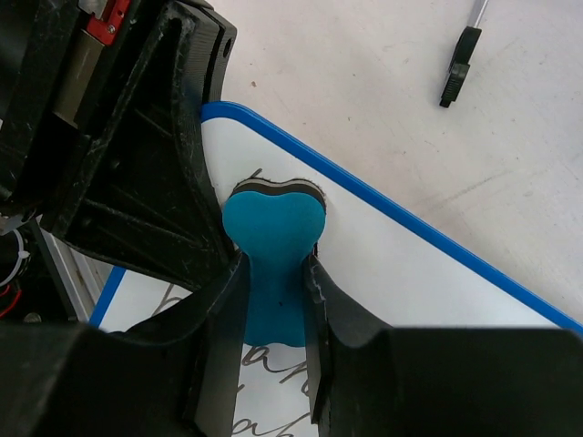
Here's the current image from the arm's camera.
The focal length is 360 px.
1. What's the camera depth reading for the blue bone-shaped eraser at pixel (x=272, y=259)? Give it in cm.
14.1 cm
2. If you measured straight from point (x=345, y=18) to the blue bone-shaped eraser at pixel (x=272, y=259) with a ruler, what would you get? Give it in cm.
32.5 cm
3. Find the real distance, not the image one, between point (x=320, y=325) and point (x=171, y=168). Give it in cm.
8.4 cm
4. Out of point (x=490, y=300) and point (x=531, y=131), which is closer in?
Point (x=490, y=300)
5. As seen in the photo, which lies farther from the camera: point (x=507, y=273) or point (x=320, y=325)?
Point (x=507, y=273)
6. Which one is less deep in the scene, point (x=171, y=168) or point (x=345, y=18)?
Point (x=171, y=168)
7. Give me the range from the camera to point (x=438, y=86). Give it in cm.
33.5 cm
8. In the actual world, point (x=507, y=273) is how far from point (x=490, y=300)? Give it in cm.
15.5 cm
